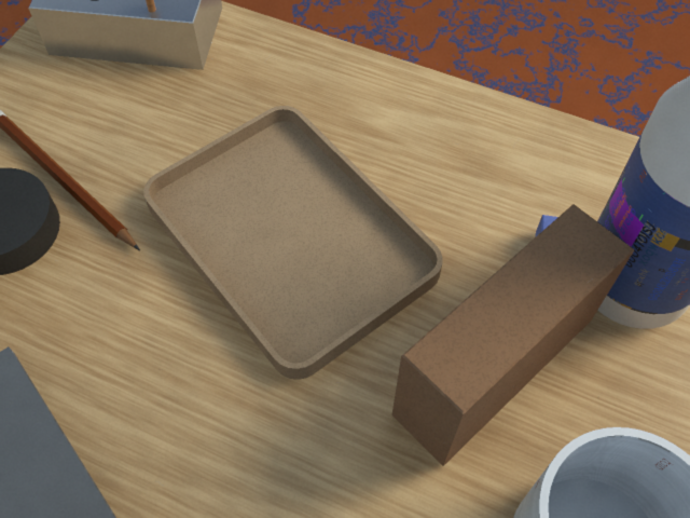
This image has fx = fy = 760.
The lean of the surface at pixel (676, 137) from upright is 25°.
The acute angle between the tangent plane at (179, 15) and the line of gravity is 88°.
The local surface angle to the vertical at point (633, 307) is 1°.
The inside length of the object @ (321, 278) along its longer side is 12.9 centimeters.
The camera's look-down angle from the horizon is 58°.
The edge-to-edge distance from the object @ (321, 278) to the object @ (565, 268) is 3.3 centimeters.
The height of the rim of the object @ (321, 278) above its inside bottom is 1.0 centimeters.
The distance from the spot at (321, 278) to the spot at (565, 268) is 12.1 centimeters.
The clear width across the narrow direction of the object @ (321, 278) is 9.1 centimeters.
